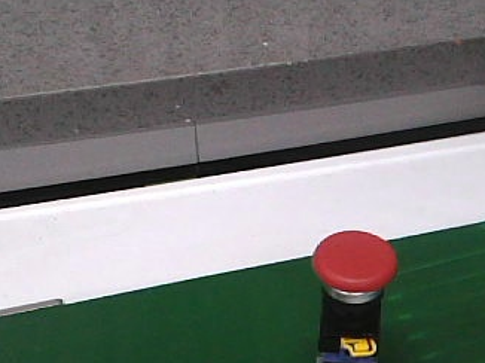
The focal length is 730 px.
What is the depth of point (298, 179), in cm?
59.7
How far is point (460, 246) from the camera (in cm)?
43.6
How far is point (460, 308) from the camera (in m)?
0.401
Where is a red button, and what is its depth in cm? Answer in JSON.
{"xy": [354, 261], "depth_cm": 32.3}
